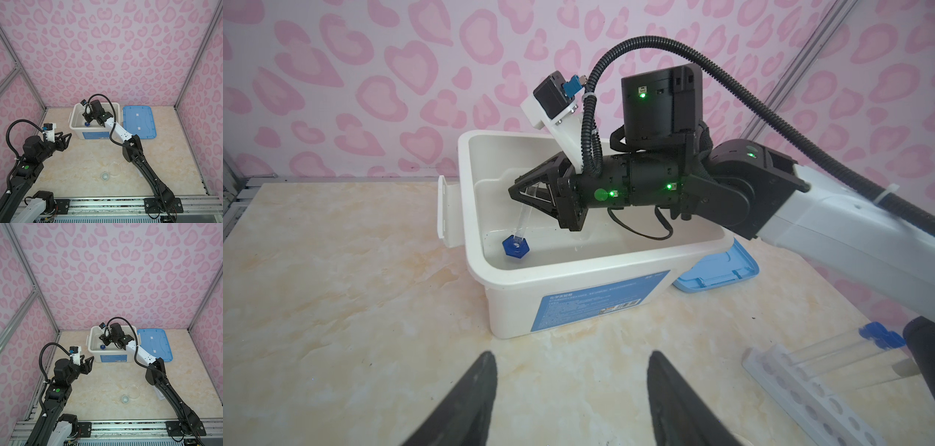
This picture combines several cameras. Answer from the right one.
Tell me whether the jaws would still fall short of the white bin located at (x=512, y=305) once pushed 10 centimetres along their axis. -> Yes
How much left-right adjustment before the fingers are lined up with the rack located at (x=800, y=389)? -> 32.4 centimetres right
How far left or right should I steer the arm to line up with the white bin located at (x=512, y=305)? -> 5.7 centimetres left
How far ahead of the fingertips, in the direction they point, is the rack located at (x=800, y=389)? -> ~14.6 centimetres
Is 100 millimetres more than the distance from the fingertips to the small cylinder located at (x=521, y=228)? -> No
